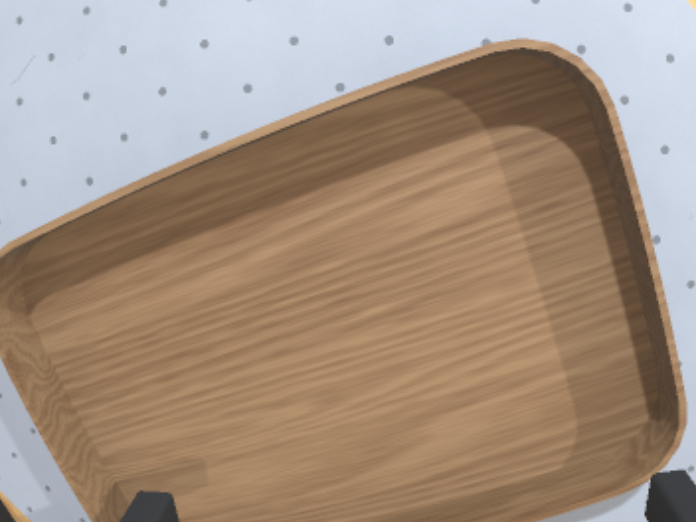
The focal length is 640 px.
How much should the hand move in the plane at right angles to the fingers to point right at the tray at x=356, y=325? left by 19 millimetres / up by 4 millimetres
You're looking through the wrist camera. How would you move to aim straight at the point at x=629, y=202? right by 74 millimetres / up by 56 millimetres
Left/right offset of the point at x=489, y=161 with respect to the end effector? right by 30 millimetres
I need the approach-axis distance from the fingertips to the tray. 114 millimetres
